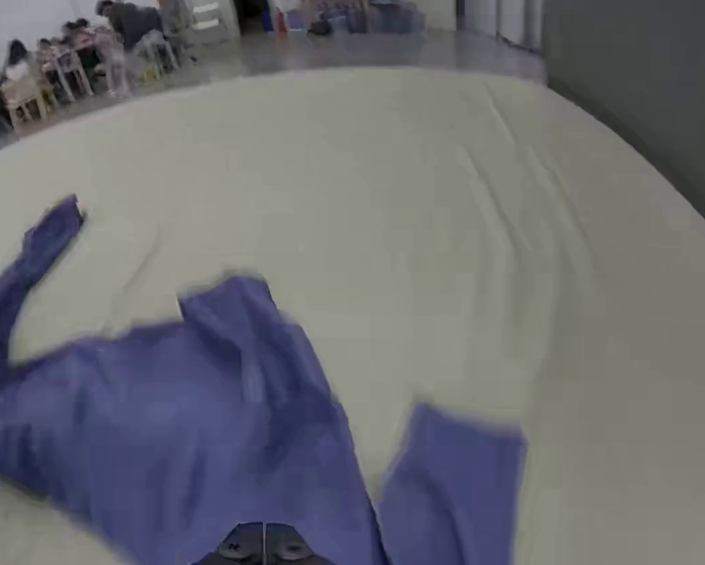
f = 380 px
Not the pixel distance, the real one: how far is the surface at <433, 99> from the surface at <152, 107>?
About 0.721 meters
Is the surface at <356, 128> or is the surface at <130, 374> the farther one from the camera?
The surface at <356, 128>
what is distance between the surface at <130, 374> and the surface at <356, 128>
About 0.549 meters
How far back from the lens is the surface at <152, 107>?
About 0.900 meters
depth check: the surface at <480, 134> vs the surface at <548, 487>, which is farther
The surface at <480, 134>
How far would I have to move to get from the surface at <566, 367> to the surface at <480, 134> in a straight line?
About 0.487 meters
